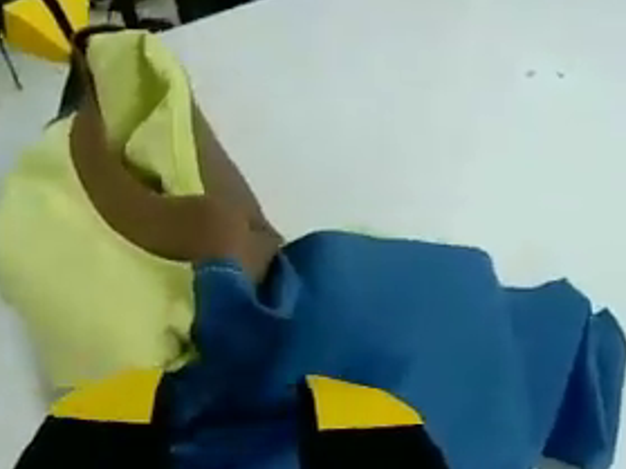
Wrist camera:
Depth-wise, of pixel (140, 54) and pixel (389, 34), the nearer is pixel (140, 54).
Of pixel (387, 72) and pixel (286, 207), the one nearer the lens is pixel (286, 207).
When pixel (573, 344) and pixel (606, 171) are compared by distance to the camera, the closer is pixel (573, 344).
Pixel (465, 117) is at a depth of 14.9 in.
